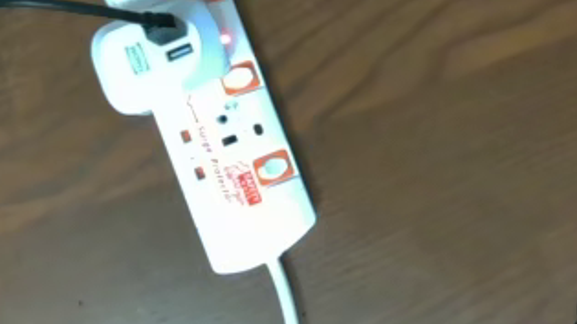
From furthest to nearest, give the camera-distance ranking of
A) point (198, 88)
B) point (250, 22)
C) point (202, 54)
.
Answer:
point (250, 22), point (198, 88), point (202, 54)

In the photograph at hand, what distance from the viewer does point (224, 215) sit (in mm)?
332

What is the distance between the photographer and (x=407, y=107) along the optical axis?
1.182ft

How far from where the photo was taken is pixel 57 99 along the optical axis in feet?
1.166

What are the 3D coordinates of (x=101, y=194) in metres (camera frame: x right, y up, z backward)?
(-0.114, -0.020, -0.357)

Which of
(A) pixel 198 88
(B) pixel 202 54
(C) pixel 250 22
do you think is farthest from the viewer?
(C) pixel 250 22

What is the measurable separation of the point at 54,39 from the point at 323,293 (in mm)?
225

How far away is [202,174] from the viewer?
0.332m

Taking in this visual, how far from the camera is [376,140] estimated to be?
0.359m

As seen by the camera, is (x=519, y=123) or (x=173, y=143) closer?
(x=173, y=143)

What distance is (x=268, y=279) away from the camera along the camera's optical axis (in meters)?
0.358

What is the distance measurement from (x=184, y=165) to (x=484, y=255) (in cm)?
18.5

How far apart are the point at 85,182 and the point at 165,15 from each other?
12.5 centimetres

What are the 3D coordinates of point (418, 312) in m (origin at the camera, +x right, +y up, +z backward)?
(0.077, -0.089, -0.361)

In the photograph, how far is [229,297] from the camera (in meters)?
0.358

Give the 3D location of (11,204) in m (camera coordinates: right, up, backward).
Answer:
(-0.171, -0.026, -0.356)

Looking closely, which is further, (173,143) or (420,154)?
(420,154)

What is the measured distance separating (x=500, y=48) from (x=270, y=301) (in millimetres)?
205

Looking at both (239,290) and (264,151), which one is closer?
(264,151)

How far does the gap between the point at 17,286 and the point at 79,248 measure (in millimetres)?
46

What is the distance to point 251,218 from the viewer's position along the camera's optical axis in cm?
33.2

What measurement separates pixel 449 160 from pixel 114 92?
0.198 m

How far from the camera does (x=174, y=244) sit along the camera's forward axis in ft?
1.172
